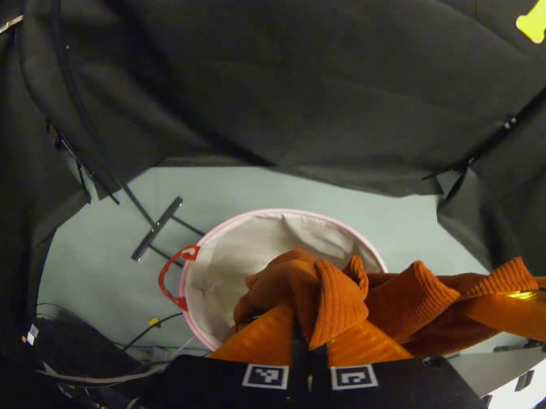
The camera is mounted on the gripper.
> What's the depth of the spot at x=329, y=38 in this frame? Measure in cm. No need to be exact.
47
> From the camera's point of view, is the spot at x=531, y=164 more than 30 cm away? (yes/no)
Yes
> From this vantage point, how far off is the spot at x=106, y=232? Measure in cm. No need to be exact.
94
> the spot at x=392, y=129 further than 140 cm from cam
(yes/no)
No
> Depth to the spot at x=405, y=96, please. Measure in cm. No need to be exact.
61
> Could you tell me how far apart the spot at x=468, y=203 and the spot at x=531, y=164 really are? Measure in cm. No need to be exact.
44
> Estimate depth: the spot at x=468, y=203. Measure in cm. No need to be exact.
107
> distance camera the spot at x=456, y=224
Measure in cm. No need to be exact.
112
